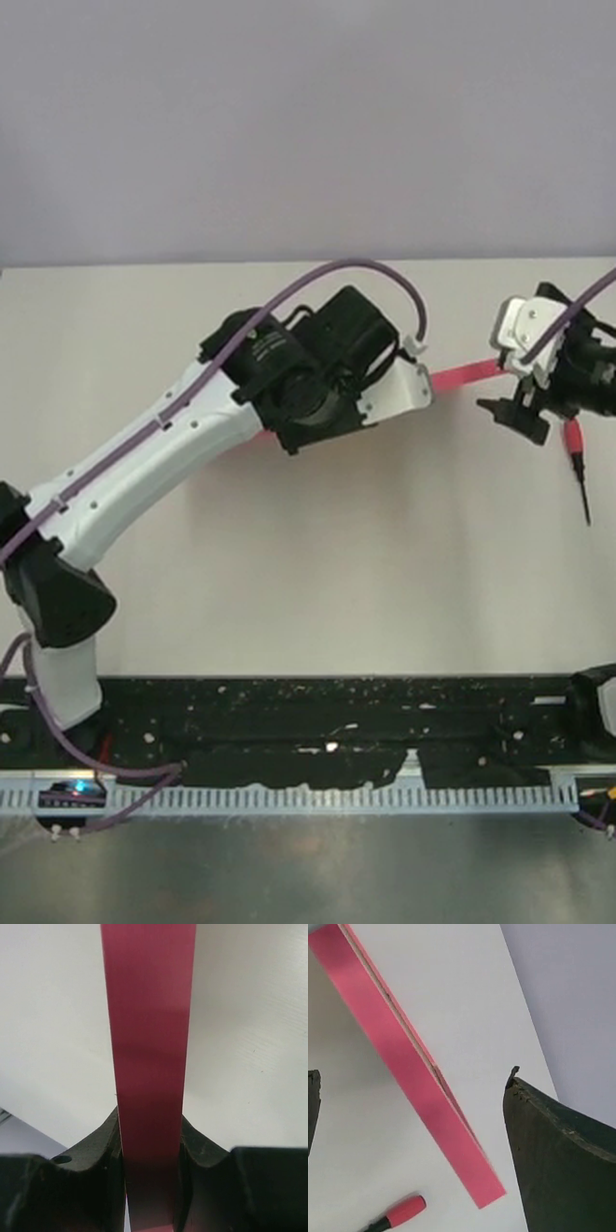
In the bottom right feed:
Looking down from my wrist, is the screwdriver seen at column 387, row 1223 off to my left? -> Yes
Estimate depth: the screwdriver seen at column 387, row 1223. Roughly is fine. -> The depth is 18 in.
